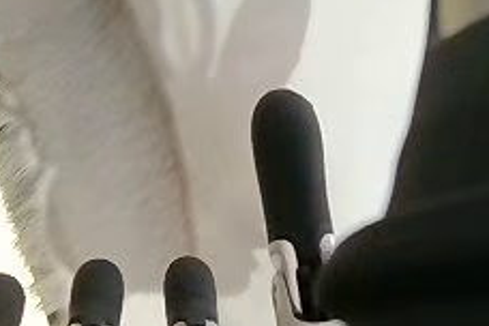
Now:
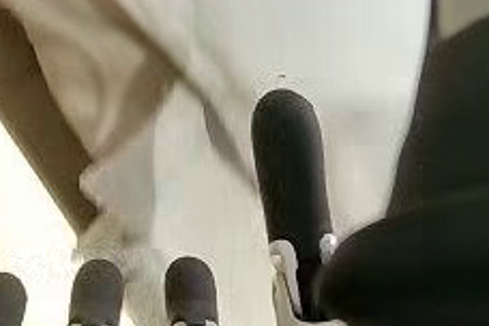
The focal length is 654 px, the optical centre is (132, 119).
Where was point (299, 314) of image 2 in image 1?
on the gripper
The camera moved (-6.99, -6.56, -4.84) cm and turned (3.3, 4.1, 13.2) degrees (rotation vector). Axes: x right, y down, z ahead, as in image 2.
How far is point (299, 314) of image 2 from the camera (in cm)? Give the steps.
Match in image 1: it moves with the camera, so can't triangulate
Depth by eye ≈ 10.5 cm
